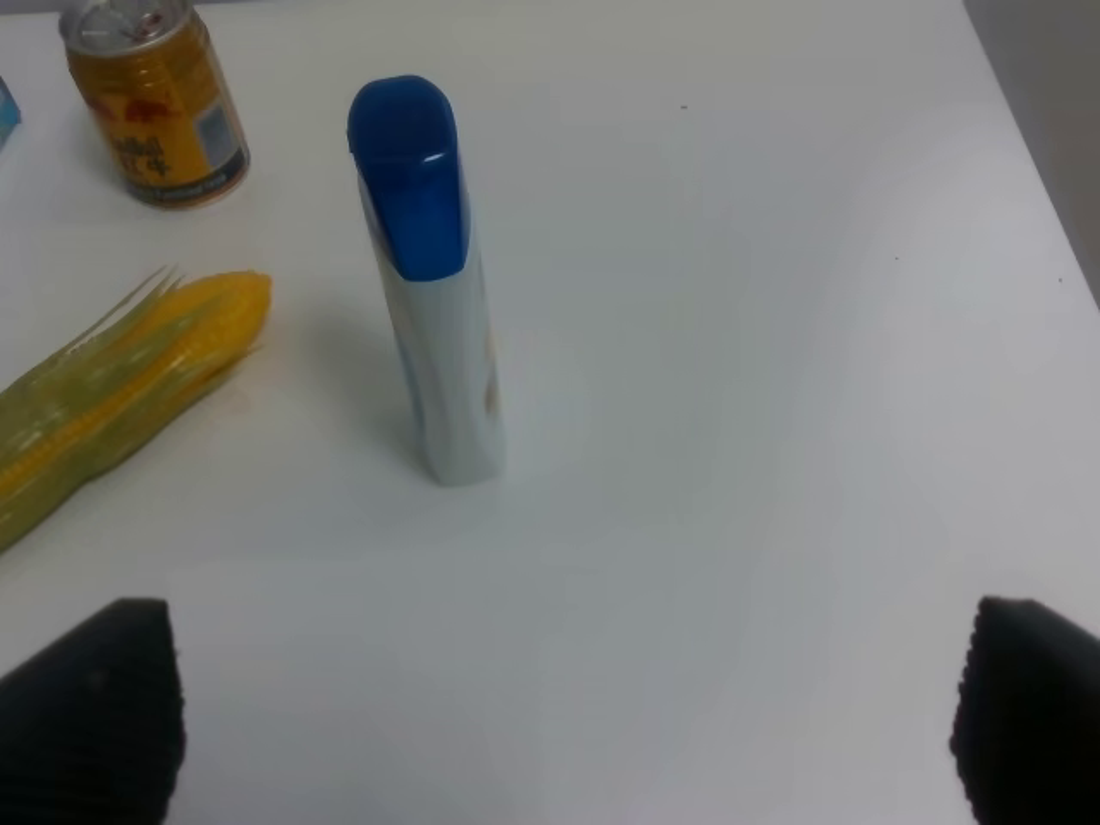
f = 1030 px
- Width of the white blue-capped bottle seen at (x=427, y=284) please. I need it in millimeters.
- About 31 millimeters
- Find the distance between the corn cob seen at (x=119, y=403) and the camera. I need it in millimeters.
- About 421 millimeters
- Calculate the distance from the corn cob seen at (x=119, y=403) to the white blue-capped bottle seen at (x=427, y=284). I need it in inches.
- About 6.6 inches
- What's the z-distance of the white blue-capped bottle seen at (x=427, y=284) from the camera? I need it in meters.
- About 0.327 meters
